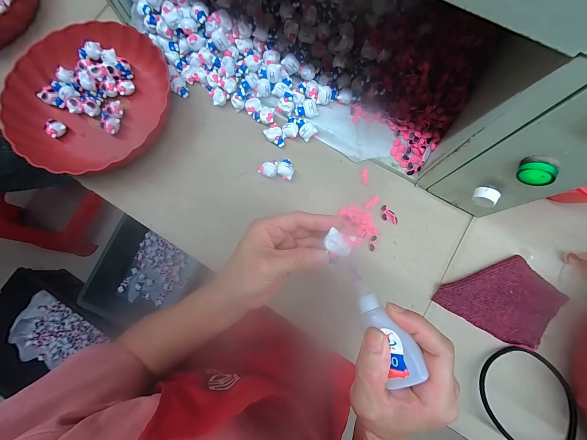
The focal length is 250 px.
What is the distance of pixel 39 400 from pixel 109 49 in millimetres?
482

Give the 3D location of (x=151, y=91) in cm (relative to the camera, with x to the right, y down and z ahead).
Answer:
(-23.7, -21.5, 41.3)

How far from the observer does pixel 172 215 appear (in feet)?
1.249

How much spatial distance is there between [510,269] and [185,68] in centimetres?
57.6

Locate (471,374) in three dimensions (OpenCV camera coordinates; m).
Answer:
(0.240, 0.208, 0.334)

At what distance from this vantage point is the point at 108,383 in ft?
0.760

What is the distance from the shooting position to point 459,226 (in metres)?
0.368

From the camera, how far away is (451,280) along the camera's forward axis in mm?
351

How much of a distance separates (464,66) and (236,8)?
13.50 inches

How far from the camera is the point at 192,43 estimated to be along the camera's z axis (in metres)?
0.374

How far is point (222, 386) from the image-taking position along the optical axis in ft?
0.874

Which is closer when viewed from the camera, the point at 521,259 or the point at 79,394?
the point at 79,394

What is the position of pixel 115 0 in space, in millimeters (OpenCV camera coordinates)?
(-283, -351, 394)

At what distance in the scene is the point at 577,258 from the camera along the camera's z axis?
347 mm

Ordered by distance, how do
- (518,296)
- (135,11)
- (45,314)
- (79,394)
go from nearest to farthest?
(79,394)
(518,296)
(135,11)
(45,314)

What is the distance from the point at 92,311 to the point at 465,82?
1314mm

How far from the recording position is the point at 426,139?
0.360 metres

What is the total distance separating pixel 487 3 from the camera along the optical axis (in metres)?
0.157

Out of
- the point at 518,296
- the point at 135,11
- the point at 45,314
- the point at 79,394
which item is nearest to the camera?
the point at 79,394

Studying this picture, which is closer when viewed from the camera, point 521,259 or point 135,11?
point 521,259

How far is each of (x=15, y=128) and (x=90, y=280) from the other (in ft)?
2.381

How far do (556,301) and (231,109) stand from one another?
549mm

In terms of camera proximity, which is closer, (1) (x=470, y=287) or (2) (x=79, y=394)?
(2) (x=79, y=394)
